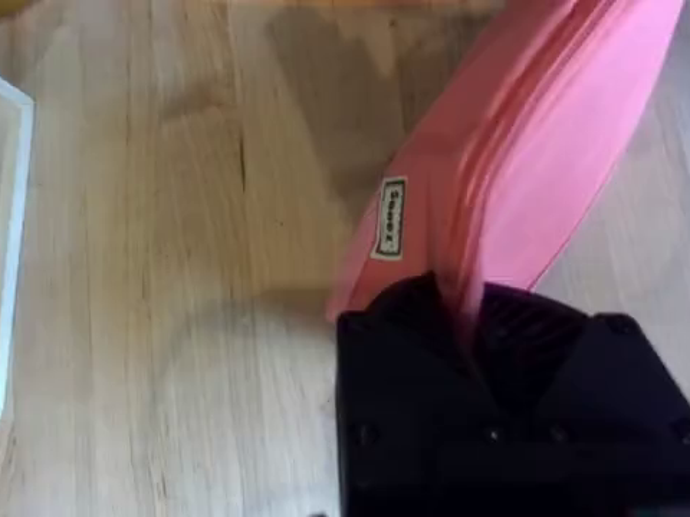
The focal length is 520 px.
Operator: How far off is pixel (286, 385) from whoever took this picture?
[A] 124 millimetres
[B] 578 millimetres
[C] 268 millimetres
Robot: C
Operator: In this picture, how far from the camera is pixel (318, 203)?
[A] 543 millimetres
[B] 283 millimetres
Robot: B
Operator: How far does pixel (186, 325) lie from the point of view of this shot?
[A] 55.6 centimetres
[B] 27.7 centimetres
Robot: B
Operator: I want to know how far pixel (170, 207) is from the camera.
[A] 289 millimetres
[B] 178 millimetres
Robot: A
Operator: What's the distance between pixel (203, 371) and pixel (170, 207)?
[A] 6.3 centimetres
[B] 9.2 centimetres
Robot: B
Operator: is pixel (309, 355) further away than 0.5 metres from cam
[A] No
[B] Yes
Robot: A
